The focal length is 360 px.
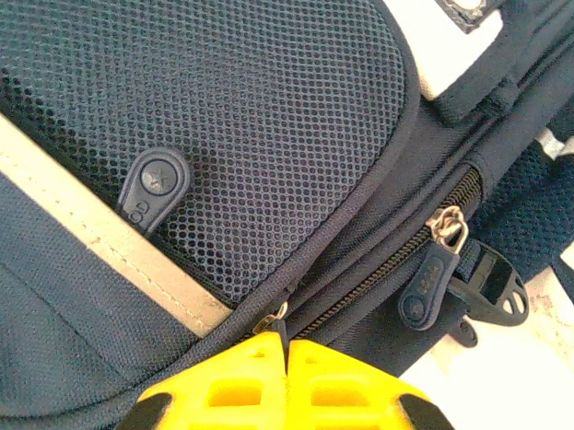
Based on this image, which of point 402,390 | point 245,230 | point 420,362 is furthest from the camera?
point 420,362

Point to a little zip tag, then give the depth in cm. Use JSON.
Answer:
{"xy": [275, 319], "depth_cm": 9.7}

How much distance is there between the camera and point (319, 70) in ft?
0.340

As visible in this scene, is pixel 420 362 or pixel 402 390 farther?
pixel 420 362

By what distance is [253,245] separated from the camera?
9.4 centimetres

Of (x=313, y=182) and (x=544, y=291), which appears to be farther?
(x=544, y=291)

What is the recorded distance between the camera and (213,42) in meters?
0.095

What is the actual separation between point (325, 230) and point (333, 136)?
27 millimetres

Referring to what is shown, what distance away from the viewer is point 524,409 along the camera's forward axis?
0.160 m

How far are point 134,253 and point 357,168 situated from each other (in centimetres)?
6.3

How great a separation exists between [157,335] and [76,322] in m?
0.022

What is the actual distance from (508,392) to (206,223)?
0.158 meters

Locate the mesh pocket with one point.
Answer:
(221, 131)

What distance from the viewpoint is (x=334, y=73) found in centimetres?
10.4

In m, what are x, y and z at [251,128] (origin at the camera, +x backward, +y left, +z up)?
(-0.097, 0.010, 0.023)

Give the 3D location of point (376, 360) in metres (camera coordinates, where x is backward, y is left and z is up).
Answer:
(-0.137, -0.034, -0.056)

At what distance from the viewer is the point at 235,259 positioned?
0.303 ft

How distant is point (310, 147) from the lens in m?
0.101

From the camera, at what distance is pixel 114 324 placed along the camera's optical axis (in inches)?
3.49
